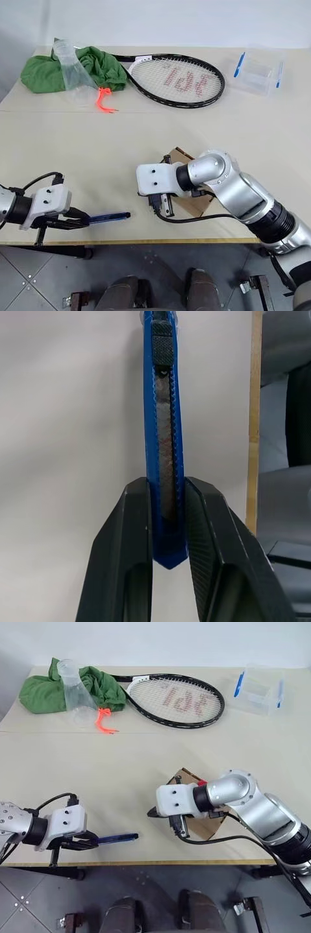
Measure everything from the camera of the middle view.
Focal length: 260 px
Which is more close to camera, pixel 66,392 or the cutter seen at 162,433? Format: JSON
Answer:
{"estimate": "cutter seen at 162,433"}
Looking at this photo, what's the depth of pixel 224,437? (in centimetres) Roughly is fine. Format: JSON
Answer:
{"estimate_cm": 12}
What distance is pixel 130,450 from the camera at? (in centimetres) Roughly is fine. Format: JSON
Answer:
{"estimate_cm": 11}
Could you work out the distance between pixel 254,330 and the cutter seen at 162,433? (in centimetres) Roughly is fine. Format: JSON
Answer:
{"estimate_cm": 9}
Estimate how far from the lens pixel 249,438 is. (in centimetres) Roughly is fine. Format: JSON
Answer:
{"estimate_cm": 13}
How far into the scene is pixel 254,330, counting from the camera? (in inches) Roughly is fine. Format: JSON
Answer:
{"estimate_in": 5}
